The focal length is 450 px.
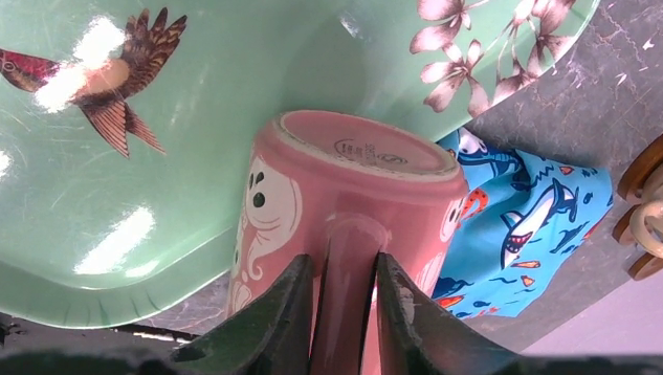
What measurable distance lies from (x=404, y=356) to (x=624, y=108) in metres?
0.344

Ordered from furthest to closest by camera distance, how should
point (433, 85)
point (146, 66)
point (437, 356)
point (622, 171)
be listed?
1. point (622, 171)
2. point (433, 85)
3. point (146, 66)
4. point (437, 356)

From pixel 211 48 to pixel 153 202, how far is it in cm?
8.0

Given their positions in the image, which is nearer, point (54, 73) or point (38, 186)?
point (54, 73)

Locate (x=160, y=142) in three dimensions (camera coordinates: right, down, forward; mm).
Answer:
(-70, -18, 189)

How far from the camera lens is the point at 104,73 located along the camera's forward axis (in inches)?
6.32

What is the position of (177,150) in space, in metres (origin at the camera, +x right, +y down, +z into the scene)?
(-0.065, -0.016, 0.195)

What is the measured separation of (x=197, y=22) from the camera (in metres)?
0.160

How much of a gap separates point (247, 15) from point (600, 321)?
0.822 meters

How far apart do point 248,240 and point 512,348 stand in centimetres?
71.6

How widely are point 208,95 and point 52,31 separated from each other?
55mm

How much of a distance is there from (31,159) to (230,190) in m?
0.082

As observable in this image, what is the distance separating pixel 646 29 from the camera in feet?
0.889

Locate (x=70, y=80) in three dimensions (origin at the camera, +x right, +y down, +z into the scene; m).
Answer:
(-0.088, -0.036, 0.157)

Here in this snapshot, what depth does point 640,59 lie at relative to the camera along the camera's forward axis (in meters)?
0.290

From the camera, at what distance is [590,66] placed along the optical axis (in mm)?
274

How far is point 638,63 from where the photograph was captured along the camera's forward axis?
11.55 inches

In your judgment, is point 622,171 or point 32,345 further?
point 622,171

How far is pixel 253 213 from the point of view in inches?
6.65

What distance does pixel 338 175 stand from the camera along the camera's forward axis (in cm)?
14.9

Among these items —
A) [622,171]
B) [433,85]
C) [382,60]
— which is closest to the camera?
[382,60]

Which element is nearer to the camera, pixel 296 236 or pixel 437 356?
pixel 437 356

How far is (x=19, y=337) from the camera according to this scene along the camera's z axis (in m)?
0.241
